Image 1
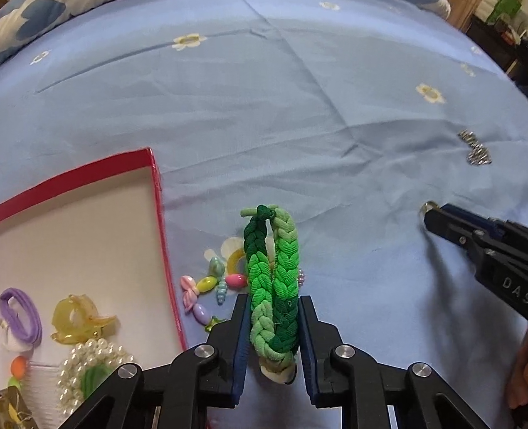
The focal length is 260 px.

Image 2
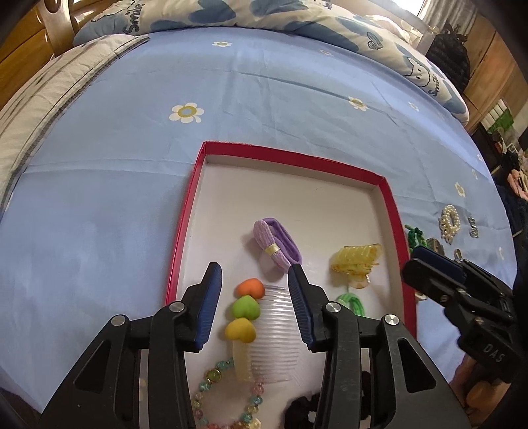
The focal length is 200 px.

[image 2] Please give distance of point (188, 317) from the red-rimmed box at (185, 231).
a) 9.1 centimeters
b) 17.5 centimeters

a

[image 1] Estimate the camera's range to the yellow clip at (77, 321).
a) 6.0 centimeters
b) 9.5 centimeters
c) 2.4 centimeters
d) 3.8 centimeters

b

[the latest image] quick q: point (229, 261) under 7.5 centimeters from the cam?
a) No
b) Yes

a

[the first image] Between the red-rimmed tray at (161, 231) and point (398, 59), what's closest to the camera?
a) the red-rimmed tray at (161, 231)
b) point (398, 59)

a

